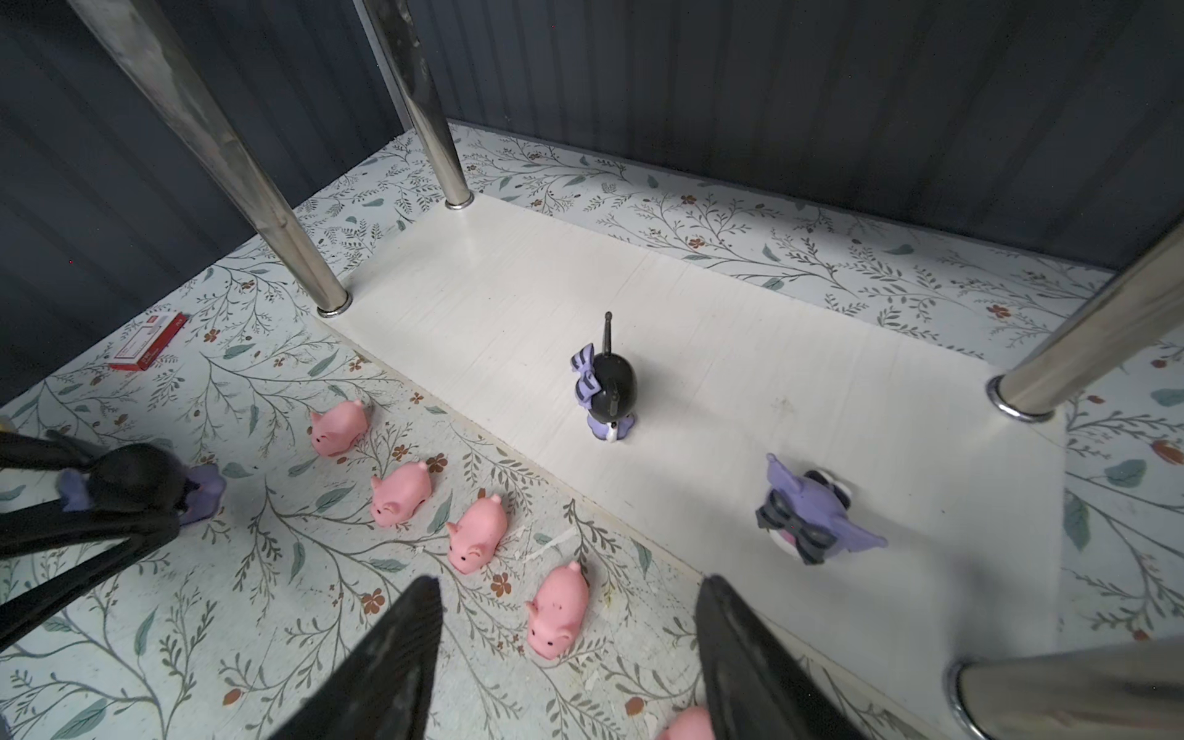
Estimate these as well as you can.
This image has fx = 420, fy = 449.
The pig — how wide is it in reality, in mm? Answer in JSON.

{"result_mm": 32}

Checking: how far is the pig from my camera right now, in mm? Answer in JSON.

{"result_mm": 243}

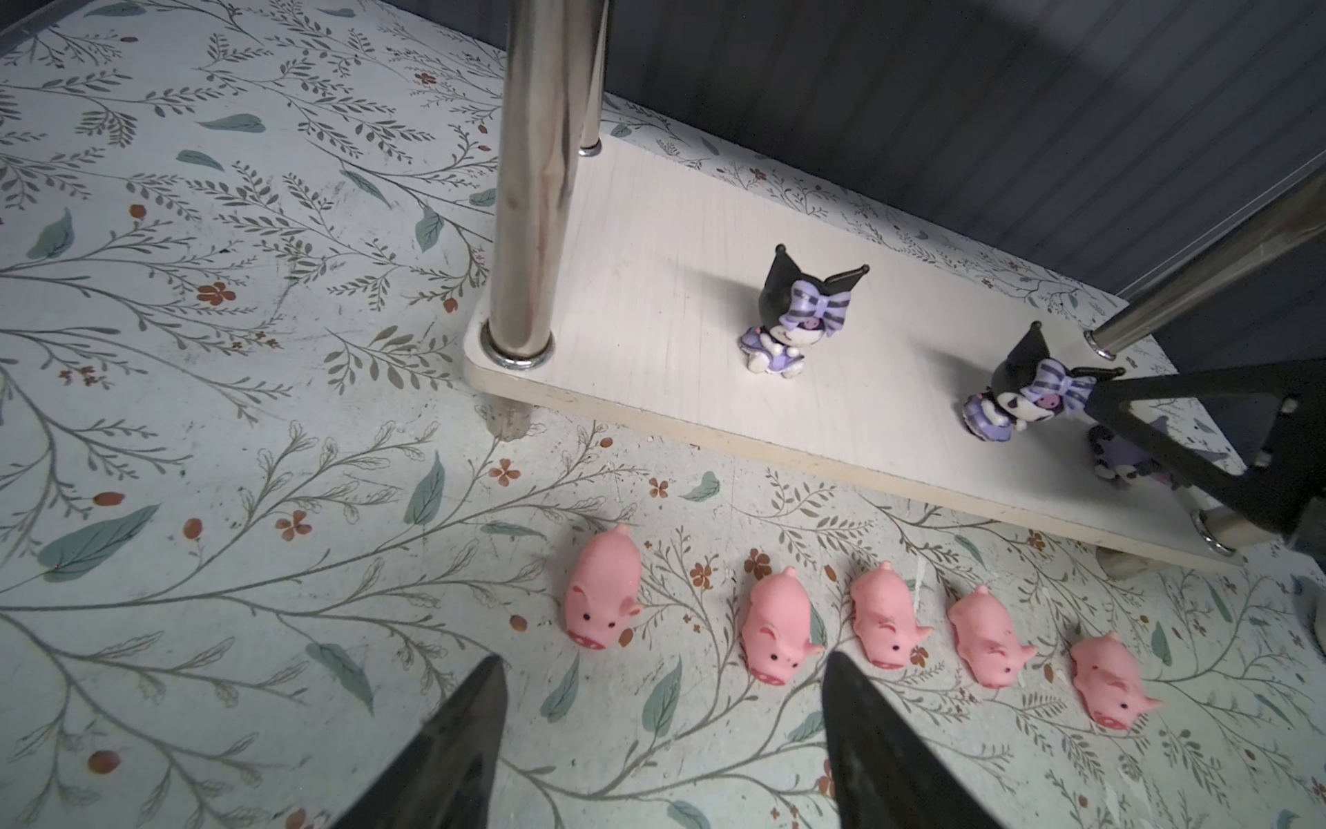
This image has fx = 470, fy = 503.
The end pig — how wide is it in reality, in mm? Answer in JSON.

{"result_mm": 31}

Checking: how far is the end pig from my camera right now, in mm? Answer in JSON.

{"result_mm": 197}

